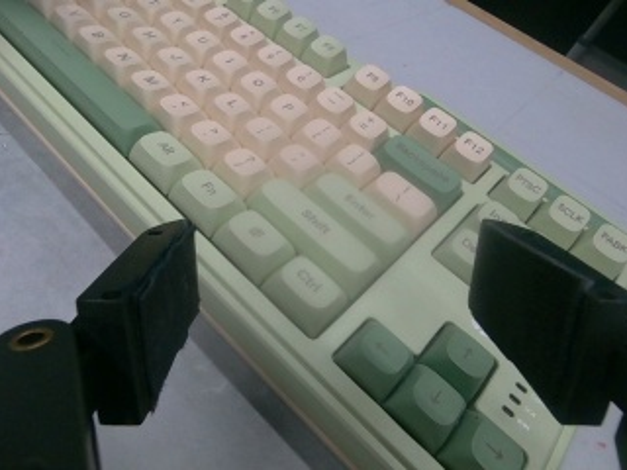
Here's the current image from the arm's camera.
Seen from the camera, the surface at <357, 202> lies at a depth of 156 millimeters.
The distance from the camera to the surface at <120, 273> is 72 millimeters.
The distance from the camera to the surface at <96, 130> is 160 millimeters.
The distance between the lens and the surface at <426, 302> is 144 millimeters.
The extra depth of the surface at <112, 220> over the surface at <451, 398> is 40 millimeters.
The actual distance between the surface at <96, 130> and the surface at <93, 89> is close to 16 millimeters.
